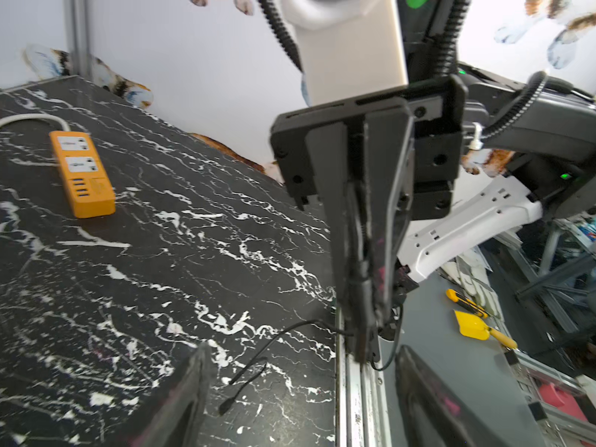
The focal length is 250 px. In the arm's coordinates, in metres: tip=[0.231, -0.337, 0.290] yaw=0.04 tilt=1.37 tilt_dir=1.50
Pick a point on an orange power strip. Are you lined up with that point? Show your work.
Orange power strip: pixel (87, 185)
Spot straight below the gripper: (304, 359)
Error right in the image ≈ -0.243 m
Error up in the image ≈ 0.279 m
Image right, in the arm's axes = (cos(yaw), sin(yaw)) = (cos(0.04), sin(0.04)) = (0.999, 0.040)
Image up, in the arm's axes = (-sin(yaw), cos(yaw)) = (-0.040, 0.999)
Move = error right × image right + error up × image up = -0.243 × (0.999, 0.040) + 0.279 × (-0.040, 0.999) = (-0.254, 0.269) m
New position = tip + move = (0.231, -0.337) + (-0.254, 0.269) = (-0.023, -0.068) m
Length of the move = √((-0.254)² + 0.269²) = 0.370 m
Lined up (within 0.02 m)? 0.370 ≥ 0.02, so no
